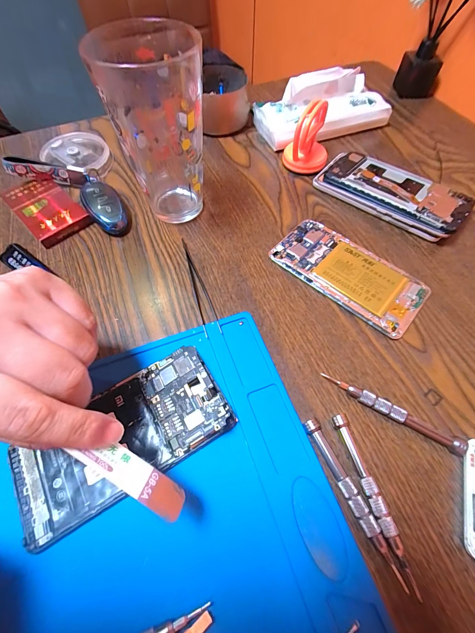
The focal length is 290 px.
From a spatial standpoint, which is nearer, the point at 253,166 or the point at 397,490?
the point at 397,490

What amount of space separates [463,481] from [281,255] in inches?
8.81

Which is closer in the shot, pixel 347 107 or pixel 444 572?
pixel 444 572

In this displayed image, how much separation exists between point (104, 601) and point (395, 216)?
15.33 inches

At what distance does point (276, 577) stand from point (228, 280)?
222mm

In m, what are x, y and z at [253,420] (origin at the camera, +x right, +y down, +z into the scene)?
(0.012, 0.078, 0.215)

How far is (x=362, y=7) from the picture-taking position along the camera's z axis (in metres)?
1.230

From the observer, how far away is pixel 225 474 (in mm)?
201

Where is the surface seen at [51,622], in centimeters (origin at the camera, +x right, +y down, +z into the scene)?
(-10.4, 17.2, 16.3)

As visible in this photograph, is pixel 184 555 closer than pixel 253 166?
Yes

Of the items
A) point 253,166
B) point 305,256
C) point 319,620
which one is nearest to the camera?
point 319,620

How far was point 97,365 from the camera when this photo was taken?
9.34 inches

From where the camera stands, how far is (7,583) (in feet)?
0.564

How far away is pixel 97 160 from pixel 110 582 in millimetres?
418

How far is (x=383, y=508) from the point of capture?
0.598ft

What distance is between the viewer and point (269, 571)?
0.570 feet

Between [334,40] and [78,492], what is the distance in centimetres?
182.1

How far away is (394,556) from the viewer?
0.566 feet

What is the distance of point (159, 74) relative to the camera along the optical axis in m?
0.255

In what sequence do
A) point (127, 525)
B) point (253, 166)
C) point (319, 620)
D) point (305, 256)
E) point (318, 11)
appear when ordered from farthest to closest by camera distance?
point (318, 11) > point (253, 166) > point (305, 256) > point (127, 525) > point (319, 620)

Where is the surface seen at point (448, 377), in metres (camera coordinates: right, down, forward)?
(0.170, 0.049, 0.234)

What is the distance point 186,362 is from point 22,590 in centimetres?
16.1

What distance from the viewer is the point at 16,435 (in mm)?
126
